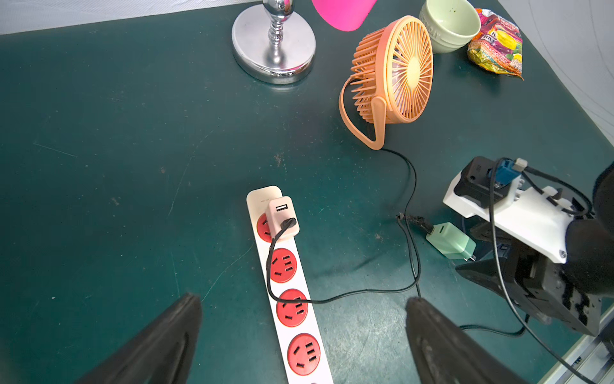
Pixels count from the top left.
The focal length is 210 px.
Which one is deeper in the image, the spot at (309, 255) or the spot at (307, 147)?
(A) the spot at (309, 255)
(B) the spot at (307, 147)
B
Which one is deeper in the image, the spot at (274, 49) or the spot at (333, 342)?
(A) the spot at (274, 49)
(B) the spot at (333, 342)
A
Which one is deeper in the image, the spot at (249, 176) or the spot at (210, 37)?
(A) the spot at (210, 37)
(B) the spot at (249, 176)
A
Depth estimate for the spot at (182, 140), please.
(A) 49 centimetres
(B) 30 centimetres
B
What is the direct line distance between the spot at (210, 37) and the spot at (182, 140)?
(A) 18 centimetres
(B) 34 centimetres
A
